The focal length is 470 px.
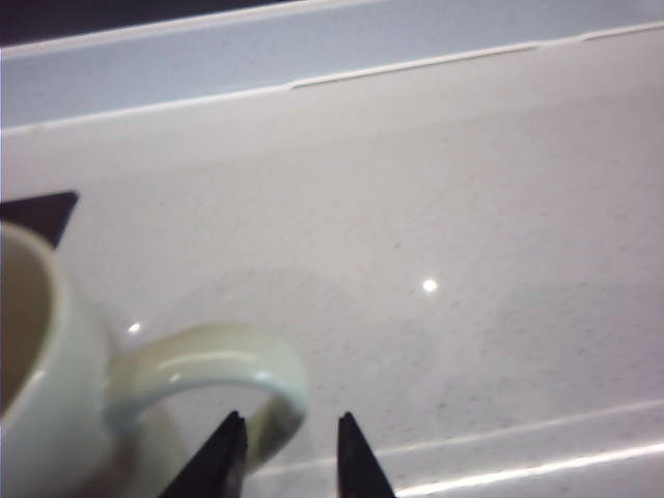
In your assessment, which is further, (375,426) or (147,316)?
(147,316)

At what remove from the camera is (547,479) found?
0.140 metres

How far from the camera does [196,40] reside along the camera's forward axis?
332 millimetres

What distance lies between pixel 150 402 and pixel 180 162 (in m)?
0.233

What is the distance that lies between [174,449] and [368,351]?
0.075 meters

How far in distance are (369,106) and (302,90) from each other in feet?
0.201

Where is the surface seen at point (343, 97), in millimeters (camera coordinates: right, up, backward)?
(4, 110, -344)

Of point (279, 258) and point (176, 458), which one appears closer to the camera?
point (176, 458)

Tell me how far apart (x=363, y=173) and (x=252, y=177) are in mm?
65

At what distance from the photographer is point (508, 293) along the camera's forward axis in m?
0.194

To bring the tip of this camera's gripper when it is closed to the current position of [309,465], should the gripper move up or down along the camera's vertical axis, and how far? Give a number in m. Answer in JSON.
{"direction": "down", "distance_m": 0.032}

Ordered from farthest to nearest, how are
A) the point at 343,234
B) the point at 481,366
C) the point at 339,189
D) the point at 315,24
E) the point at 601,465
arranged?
1. the point at 315,24
2. the point at 339,189
3. the point at 343,234
4. the point at 481,366
5. the point at 601,465

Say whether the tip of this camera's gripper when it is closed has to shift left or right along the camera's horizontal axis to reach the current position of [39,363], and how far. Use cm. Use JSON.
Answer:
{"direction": "left", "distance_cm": 4.0}

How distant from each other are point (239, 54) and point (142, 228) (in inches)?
6.33

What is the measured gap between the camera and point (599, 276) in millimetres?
195

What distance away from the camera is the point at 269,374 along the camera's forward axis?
9.4cm

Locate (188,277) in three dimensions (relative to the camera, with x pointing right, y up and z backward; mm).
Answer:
(-70, -14, -221)

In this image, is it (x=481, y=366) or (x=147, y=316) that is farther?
(x=147, y=316)

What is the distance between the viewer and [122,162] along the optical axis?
1.005 ft

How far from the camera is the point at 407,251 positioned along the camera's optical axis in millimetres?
218

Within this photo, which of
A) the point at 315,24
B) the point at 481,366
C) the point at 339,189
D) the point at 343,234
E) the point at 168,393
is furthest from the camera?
the point at 315,24

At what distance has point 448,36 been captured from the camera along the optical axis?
352 mm

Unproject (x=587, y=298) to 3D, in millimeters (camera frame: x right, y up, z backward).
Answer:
(99, -20, -187)

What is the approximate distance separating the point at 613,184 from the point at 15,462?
0.259 meters

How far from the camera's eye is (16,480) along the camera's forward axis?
0.236ft

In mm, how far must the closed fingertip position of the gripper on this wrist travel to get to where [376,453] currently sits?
66

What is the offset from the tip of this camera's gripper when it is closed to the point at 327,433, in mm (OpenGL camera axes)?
(5, -25, -62)
